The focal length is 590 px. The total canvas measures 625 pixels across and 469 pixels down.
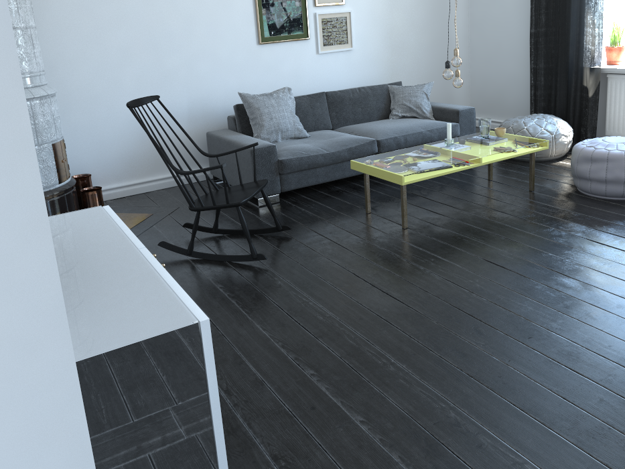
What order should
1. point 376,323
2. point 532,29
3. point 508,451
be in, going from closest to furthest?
1. point 508,451
2. point 376,323
3. point 532,29

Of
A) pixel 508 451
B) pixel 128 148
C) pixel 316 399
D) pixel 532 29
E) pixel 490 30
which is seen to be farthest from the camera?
pixel 490 30

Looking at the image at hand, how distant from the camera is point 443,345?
2.66 meters

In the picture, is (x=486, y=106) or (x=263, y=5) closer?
(x=263, y=5)

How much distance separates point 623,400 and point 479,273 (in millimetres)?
1140

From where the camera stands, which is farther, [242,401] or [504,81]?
[504,81]

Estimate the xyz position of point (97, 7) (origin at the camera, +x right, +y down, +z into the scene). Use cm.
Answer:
(-179, -187, 470)

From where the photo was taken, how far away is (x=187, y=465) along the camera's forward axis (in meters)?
1.58

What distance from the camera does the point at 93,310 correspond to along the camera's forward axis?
872cm

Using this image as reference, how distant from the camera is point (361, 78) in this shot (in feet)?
20.3

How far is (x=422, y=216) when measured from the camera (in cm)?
423

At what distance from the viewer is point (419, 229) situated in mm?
3979

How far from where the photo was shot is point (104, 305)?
8.76 metres

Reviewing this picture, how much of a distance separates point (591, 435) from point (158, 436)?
145cm

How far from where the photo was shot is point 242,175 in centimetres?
478

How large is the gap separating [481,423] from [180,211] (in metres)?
3.16

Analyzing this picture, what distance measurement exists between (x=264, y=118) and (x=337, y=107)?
96cm

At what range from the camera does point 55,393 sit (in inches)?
23.8

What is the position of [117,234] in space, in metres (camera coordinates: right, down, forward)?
(-3.10, -0.01, 9.43)

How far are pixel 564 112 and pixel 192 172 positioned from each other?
4.06 metres

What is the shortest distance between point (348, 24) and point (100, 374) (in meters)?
5.22

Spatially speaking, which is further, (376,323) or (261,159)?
(261,159)

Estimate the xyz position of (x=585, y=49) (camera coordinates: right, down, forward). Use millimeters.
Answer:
(2584, -1736, 5415)
